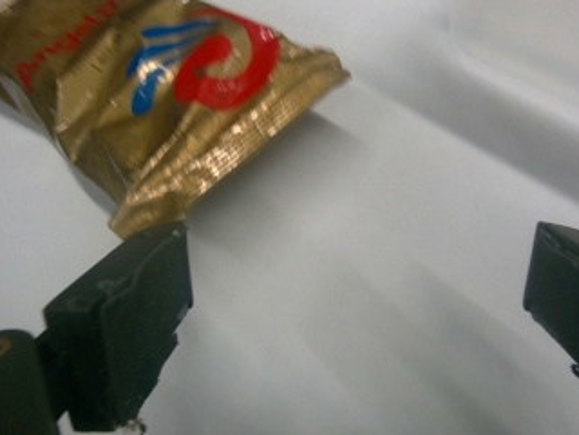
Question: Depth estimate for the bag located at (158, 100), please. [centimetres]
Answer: Approx. 13.3 cm.

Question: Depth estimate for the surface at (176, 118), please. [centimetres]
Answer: Approx. 12.9 cm.

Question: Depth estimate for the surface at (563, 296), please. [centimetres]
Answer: Approx. 7.5 cm.

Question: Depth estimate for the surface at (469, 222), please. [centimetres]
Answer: Approx. 13.8 cm.

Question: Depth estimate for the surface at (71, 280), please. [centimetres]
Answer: Approx. 15.5 cm.

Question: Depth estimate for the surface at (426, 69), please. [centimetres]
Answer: Approx. 17.3 cm.

